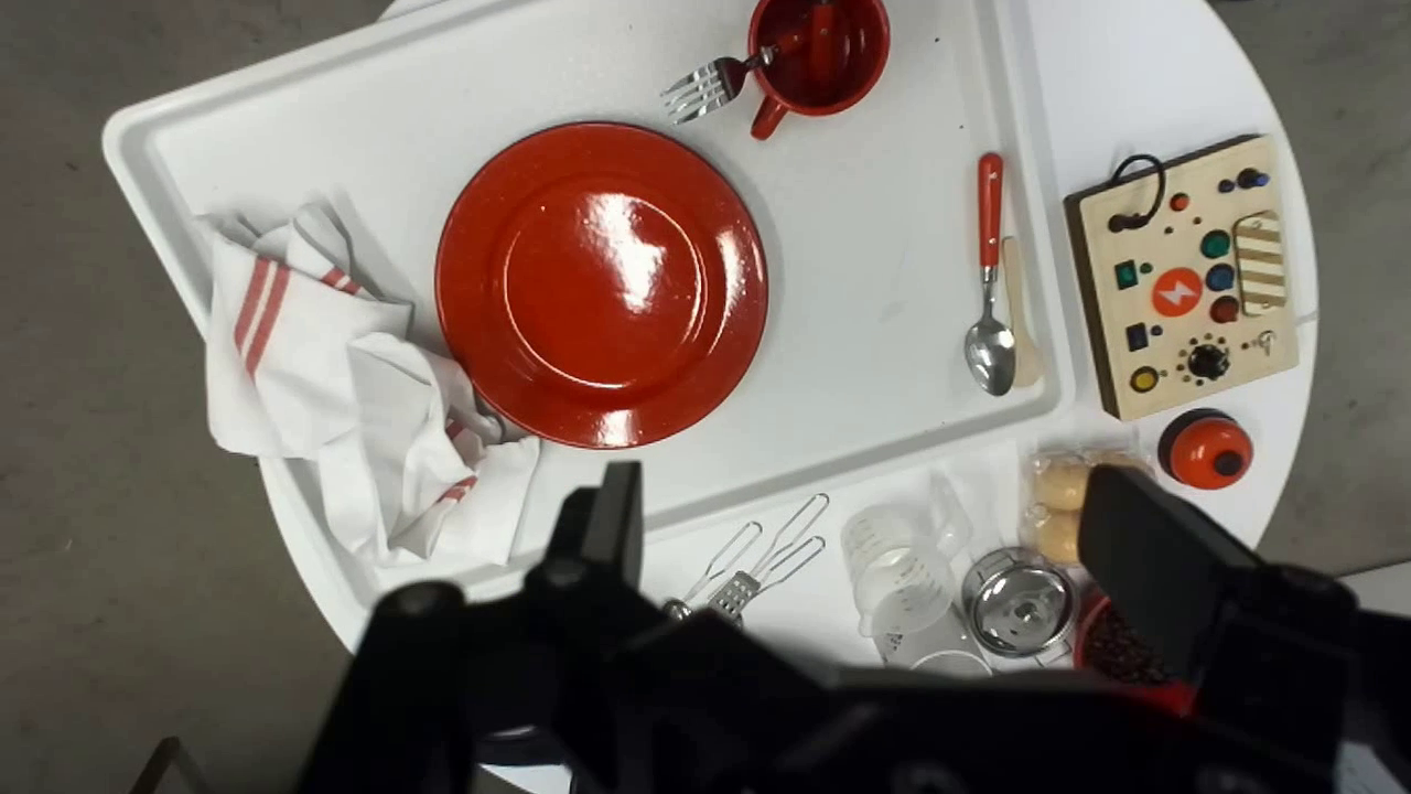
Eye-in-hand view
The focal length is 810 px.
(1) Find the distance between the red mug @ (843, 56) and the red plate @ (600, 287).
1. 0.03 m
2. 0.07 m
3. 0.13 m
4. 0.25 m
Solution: 4. 0.25 m
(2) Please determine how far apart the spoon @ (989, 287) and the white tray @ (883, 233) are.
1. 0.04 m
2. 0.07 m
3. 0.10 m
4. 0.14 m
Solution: 3. 0.10 m
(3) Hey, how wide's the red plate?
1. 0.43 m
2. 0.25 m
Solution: 2. 0.25 m
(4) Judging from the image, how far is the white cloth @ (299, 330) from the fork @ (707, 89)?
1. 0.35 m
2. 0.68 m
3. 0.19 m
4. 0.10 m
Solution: 1. 0.35 m
